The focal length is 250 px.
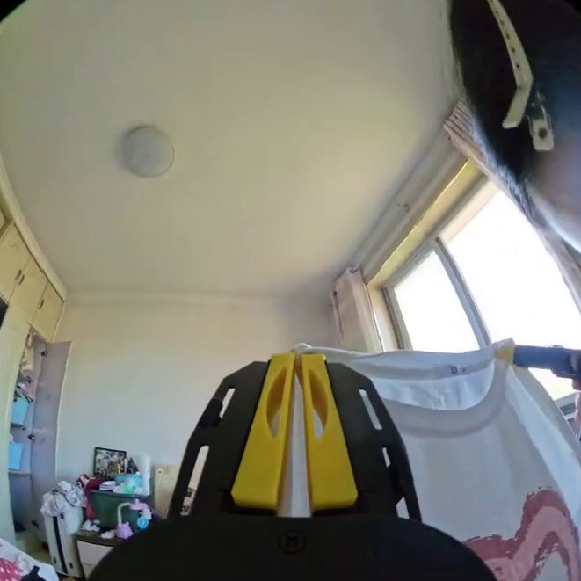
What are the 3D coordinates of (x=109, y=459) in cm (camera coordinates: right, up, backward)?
(-189.6, -156.7, -169.5)

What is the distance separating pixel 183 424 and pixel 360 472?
268.5 cm

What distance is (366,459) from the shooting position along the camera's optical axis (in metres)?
0.060

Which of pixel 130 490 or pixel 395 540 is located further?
pixel 130 490

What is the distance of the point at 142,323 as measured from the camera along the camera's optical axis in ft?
8.706

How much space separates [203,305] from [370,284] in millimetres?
2022

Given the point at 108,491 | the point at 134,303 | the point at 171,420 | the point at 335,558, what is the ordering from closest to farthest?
the point at 335,558 → the point at 108,491 → the point at 171,420 → the point at 134,303

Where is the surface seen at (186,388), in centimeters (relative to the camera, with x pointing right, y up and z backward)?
(-112.8, -99.5, -235.9)

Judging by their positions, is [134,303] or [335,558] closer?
[335,558]

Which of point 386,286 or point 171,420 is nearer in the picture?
point 171,420

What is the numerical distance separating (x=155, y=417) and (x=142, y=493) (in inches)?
31.00

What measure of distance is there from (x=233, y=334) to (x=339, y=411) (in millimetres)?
2885

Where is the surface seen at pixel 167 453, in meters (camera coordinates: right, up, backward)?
(-1.269, -1.548, -1.907)

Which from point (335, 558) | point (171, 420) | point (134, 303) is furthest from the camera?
point (134, 303)

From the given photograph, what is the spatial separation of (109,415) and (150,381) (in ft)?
2.016

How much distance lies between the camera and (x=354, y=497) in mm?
49

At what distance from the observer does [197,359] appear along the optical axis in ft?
8.425

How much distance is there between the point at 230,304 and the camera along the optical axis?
10.057ft

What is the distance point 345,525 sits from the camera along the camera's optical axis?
37 millimetres

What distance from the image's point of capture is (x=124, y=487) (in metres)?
1.451

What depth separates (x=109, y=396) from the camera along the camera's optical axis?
6.851 feet

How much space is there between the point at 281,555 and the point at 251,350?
2849mm

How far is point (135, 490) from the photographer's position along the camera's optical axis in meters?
1.480
